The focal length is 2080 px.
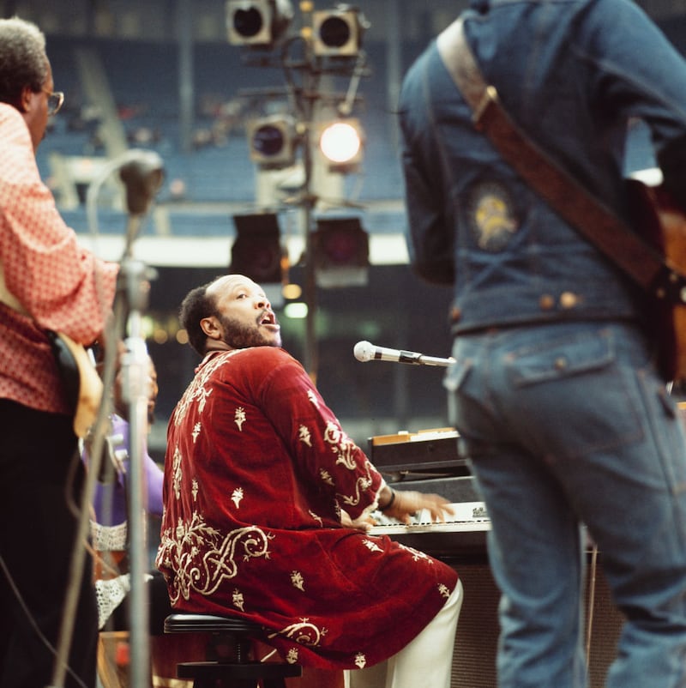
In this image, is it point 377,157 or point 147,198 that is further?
point 377,157

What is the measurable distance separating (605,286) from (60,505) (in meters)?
1.44

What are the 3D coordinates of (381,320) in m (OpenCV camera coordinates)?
(0.51, -0.32, 27.92)

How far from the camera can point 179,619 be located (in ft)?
19.1

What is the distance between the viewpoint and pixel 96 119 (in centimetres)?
2837

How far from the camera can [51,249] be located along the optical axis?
4160mm

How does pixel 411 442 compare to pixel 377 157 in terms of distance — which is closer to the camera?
pixel 411 442

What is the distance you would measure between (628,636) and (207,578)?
2755 mm

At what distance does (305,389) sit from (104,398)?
7.89ft

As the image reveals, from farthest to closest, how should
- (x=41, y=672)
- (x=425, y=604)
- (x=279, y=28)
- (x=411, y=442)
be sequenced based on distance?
(x=279, y=28) > (x=411, y=442) > (x=425, y=604) > (x=41, y=672)

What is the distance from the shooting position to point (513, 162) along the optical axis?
135 inches

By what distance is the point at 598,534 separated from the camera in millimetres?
3348

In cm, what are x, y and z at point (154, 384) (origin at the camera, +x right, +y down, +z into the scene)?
(-79, 17, 873)

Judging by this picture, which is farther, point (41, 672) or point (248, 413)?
point (248, 413)

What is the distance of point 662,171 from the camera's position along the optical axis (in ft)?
11.0

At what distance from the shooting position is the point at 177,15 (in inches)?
1211

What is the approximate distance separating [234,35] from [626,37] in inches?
435

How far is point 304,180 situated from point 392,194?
47.5ft

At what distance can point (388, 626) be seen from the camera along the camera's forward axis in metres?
5.84

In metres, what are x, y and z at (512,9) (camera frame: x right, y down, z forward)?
(0.28, -0.56, 3.48)

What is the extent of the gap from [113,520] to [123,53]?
23682mm

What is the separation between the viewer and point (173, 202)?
2683 cm

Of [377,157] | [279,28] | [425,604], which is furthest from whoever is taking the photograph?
[377,157]
